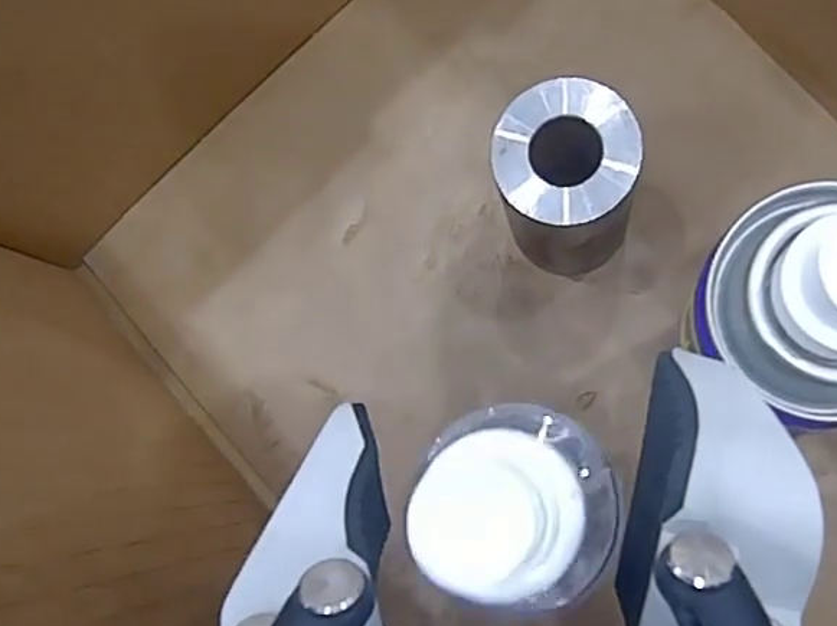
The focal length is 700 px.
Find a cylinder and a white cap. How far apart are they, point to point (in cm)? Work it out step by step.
Cylinder: at (564, 143), depth: about 17.4 cm
White cap: at (493, 513), depth: about 10.4 cm
Offset in the image plane: about 8.1 cm
Depth offset = 17.4 - 10.4 = 7.0 cm
Total distance = sqrt(offset in the image plane^2 + depth offset^2) = sqrt(8.1^2 + 7.0^2) = 10.7 cm
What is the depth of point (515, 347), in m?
0.226
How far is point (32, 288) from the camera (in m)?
0.212
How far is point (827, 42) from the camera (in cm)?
18.8
